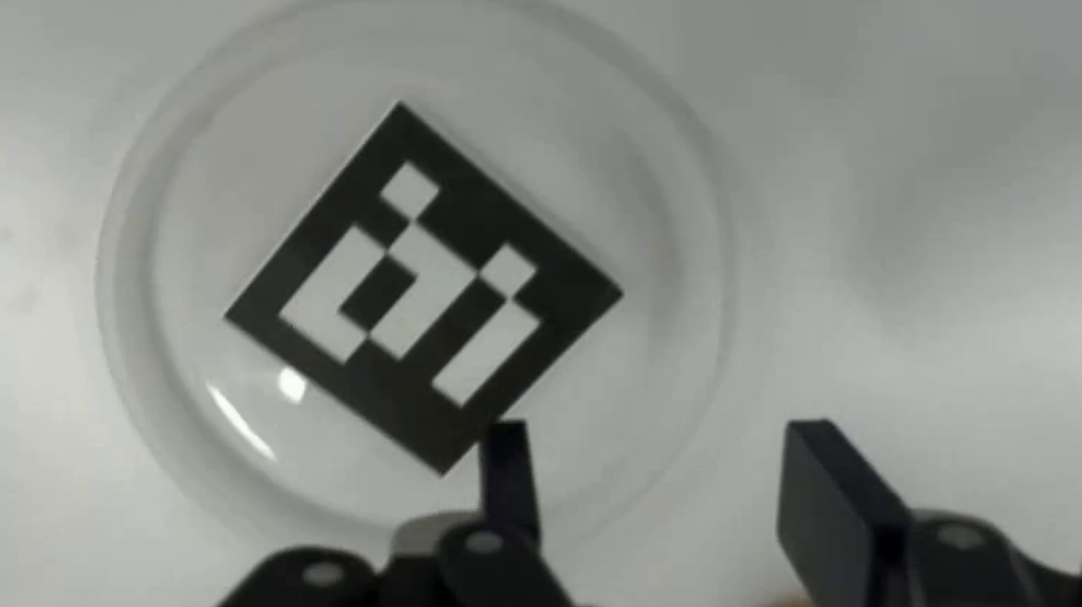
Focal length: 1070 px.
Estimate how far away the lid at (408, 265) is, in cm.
21.0
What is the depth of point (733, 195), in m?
0.20
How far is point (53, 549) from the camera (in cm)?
23.9
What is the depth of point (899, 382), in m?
0.22
